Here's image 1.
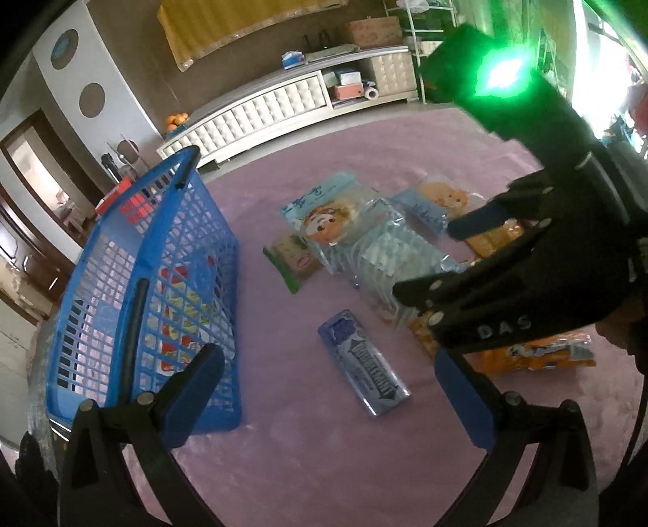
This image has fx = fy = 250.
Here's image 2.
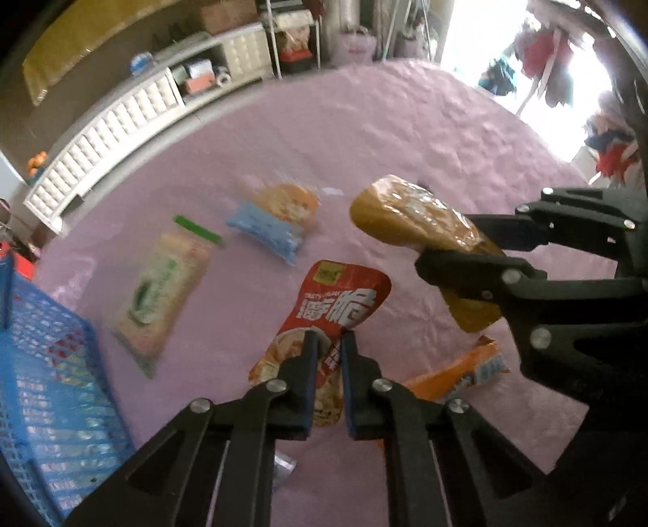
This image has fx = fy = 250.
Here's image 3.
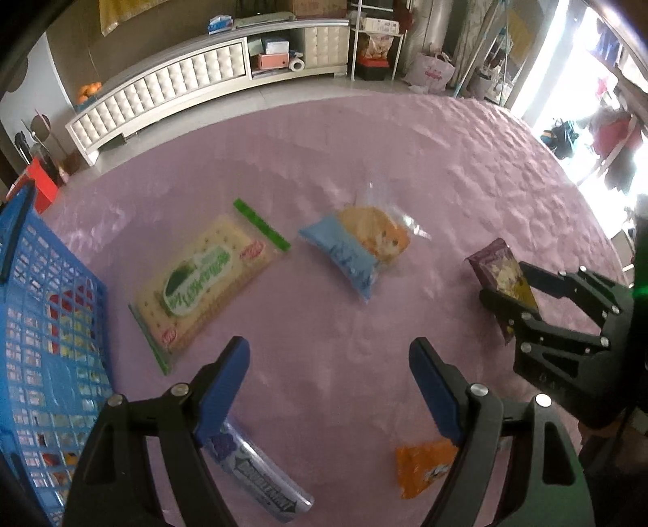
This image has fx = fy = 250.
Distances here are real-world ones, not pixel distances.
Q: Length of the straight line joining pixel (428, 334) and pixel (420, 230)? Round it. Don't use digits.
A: eight centimetres
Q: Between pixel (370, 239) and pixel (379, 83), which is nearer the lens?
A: pixel (370, 239)
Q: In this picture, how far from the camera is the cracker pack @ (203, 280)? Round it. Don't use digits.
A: sixteen centimetres
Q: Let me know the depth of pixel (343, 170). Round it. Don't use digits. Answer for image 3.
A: twenty-two centimetres
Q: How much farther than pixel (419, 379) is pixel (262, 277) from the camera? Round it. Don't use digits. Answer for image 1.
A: nine centimetres
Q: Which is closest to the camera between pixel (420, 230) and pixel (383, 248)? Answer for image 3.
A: pixel (383, 248)
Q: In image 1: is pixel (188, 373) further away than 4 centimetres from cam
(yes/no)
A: yes
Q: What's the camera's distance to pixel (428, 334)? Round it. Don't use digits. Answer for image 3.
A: sixteen centimetres
